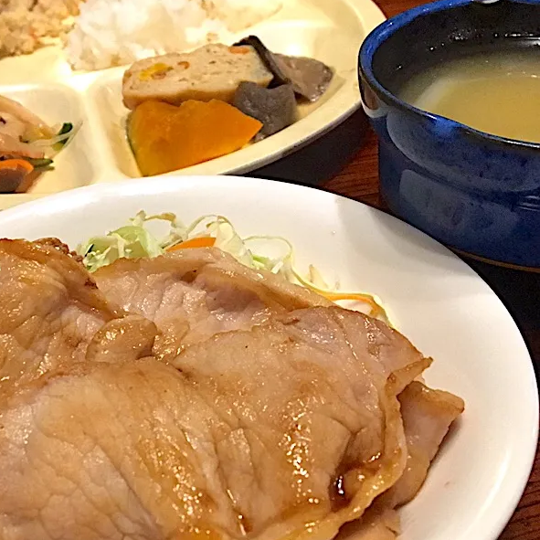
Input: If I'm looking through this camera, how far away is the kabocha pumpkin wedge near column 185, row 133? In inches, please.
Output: 17.7 in
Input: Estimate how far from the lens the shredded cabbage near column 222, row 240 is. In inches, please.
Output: 14.3 in
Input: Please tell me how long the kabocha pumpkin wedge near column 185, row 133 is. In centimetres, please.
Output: 4.9 cm
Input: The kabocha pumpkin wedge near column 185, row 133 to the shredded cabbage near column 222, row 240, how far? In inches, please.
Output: 3.8 in
